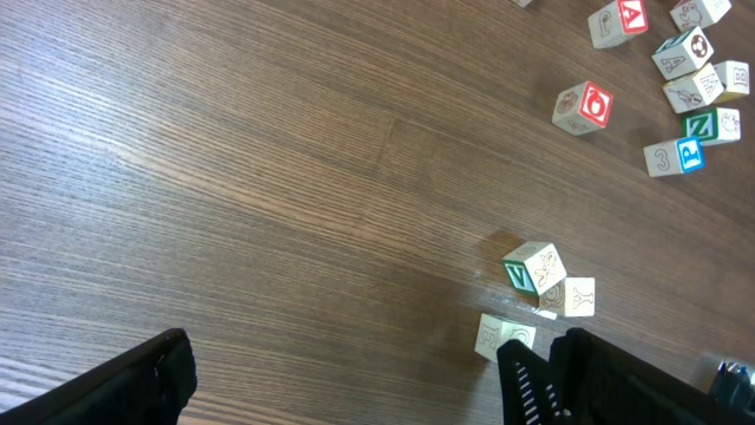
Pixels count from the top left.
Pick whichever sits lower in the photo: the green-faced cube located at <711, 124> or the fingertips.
In the photo, the fingertips appear lower than the green-faced cube located at <711, 124>.

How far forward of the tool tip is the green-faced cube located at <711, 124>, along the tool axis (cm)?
About 28.7 centimeters, forward only.

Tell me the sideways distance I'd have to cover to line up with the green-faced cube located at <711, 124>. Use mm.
314 millimeters to the right to line up with the green-faced cube located at <711, 124>.

